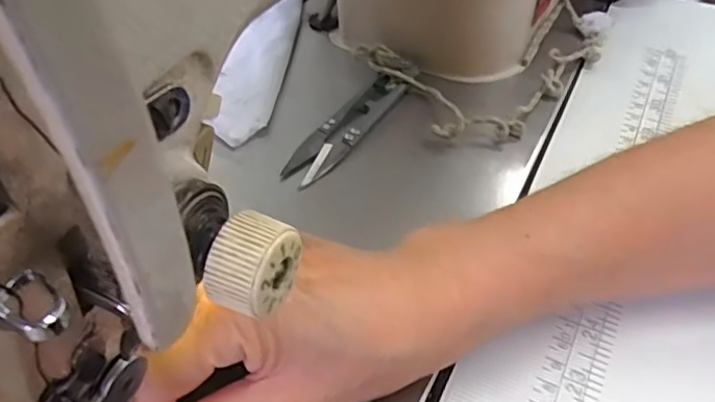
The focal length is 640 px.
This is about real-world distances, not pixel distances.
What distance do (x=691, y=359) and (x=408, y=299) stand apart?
11.9 centimetres

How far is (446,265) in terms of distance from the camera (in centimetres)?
22.5

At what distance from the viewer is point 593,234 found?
0.230 meters

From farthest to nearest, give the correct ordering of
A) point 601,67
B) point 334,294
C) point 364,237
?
point 601,67 > point 364,237 > point 334,294

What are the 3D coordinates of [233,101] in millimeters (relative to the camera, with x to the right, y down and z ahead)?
(-67, -54, 348)

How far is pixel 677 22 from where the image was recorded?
40.2 cm

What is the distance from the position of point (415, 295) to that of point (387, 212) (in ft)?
0.359

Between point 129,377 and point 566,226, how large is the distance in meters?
0.155

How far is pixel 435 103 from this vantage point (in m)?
0.339

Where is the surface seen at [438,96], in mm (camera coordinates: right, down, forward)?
(43, -55, 336)

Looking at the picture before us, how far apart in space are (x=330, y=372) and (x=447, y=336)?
4.3cm

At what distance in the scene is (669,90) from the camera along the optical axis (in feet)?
1.175

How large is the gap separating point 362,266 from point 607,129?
7.15 inches

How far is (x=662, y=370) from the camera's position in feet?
0.796

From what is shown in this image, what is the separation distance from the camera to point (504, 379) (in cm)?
24.3

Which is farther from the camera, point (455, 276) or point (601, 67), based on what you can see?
point (601, 67)

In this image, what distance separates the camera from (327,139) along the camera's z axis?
12.95 inches

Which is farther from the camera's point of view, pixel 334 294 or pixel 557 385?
pixel 557 385

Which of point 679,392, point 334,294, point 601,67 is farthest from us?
point 601,67

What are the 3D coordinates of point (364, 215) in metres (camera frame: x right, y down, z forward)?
(0.003, 0.007, 0.321)

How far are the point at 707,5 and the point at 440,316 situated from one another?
0.320m

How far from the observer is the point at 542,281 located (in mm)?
226

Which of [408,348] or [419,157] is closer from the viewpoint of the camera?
[408,348]
